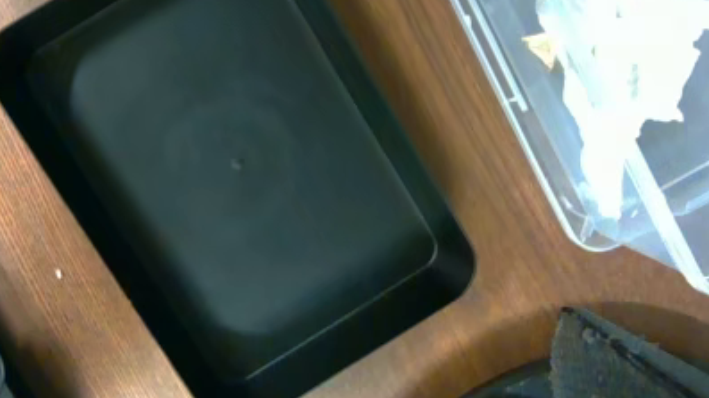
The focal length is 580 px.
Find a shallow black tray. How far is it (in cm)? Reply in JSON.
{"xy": [184, 86], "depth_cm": 36.3}
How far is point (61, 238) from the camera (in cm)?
36.3
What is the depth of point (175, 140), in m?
0.364
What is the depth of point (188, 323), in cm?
37.2
